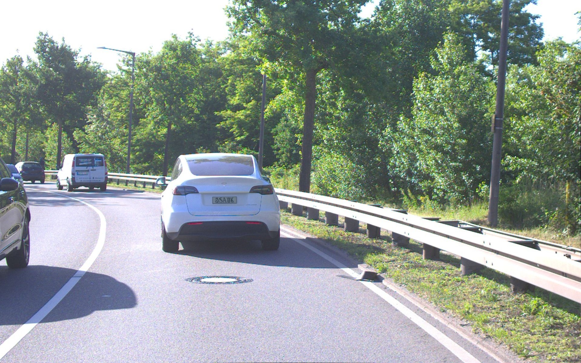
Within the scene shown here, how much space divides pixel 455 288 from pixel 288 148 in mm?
67375

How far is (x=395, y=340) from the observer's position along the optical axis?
8.77m

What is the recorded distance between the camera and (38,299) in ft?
37.1

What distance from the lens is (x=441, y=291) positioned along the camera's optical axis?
35.9ft

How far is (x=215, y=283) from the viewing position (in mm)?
12660

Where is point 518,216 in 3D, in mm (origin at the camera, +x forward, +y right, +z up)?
(23241, 5148, -869)

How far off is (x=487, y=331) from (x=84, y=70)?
6522 cm

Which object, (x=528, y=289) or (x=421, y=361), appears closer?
(x=421, y=361)

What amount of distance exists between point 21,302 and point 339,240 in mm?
7903

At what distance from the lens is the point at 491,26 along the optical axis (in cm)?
5680

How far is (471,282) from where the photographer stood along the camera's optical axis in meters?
11.6

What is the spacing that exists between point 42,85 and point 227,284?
60.3 m

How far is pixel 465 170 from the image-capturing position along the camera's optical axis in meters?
33.2

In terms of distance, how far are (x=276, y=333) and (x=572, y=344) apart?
261 cm

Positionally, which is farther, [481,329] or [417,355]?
[481,329]

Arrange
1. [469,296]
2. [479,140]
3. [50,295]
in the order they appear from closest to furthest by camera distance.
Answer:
[469,296]
[50,295]
[479,140]

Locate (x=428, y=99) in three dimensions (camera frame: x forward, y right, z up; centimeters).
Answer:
(3444, 466, 257)

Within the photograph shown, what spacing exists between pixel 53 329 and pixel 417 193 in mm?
26064

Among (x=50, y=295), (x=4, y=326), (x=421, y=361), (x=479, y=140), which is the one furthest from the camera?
(x=479, y=140)

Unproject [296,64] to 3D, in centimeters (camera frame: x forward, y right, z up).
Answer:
(2779, 22, 302)

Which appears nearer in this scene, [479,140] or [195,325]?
[195,325]

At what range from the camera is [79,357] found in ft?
26.4

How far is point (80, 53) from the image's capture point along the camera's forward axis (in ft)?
239
